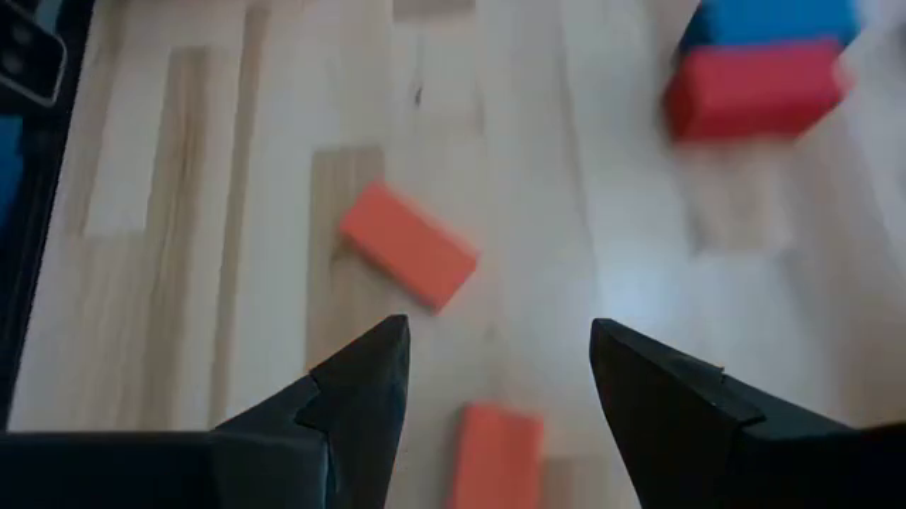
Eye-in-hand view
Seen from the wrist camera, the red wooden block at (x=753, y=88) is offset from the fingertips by 11 cm to the right.
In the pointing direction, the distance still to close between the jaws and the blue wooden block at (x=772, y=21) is 13 cm.
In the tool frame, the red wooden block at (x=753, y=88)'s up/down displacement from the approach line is 6 cm up.
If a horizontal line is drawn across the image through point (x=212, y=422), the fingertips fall above it.
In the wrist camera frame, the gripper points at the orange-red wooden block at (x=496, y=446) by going down.
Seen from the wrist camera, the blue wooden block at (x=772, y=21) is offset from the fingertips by 12 cm to the right.
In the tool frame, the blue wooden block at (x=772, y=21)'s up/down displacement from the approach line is 8 cm up.
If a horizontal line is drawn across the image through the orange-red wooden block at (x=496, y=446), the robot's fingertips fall above it.
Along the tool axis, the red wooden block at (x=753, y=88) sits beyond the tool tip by 11 cm.
